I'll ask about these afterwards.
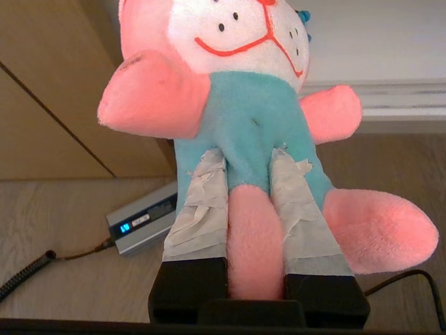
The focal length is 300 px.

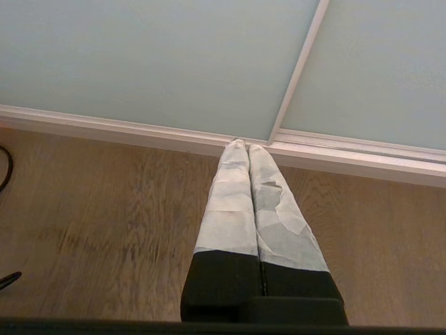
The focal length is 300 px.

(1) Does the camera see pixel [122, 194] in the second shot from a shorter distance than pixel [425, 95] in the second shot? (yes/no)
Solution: No.
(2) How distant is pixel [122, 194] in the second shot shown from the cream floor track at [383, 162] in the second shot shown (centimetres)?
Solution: 67.2 cm or so.
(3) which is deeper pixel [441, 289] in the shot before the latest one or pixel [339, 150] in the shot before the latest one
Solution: The more distant is pixel [339, 150] in the shot before the latest one.
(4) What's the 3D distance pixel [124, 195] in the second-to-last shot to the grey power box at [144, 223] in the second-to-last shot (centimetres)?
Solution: roughly 13.7 cm
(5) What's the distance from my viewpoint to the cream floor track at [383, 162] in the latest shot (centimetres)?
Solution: That's 76.4 cm.
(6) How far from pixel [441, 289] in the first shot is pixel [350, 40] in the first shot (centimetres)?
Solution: approx 65.3 cm
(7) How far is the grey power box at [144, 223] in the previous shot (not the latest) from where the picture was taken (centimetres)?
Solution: 70.6 cm or so.
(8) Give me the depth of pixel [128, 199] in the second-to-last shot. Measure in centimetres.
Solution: Somewhere near 79.3 cm.
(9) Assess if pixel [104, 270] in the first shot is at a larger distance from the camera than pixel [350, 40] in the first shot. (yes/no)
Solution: No.
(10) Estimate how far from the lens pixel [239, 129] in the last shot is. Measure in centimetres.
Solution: It's 72.6 cm away.
